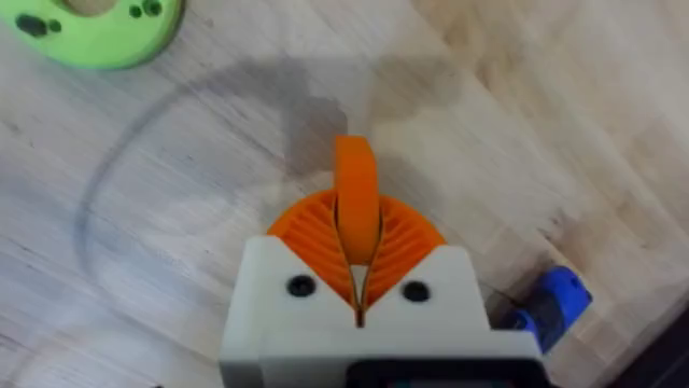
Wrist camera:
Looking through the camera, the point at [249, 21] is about 23.8cm away.
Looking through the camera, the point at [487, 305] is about 34.4cm away.
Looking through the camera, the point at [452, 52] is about 27.3cm away.
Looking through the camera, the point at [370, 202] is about 18.2cm away.
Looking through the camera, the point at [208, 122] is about 25.0cm away.
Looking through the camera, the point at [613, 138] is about 32.5cm away.
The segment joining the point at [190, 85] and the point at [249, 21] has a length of 5.3cm.
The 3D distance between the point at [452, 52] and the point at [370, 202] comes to 14.9cm.
